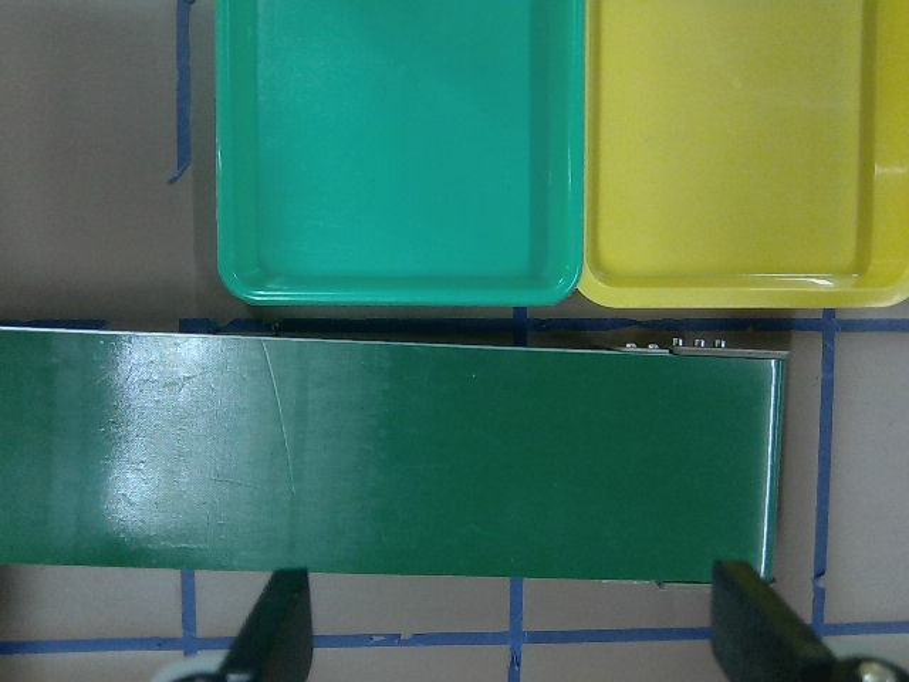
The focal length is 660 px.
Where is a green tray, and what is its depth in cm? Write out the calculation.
Position in the image: (402, 135)
Edge pixels: (218, 152), (583, 152)
Span in the image = 583 − 218 = 365 px
Real span ≈ 24.8 cm
Depth = focal length × real span / span in the image = 660 × 24.8 / 365 = 44.8 cm
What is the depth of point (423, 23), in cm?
46.9
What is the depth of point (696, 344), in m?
0.443
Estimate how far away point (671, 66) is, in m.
0.480
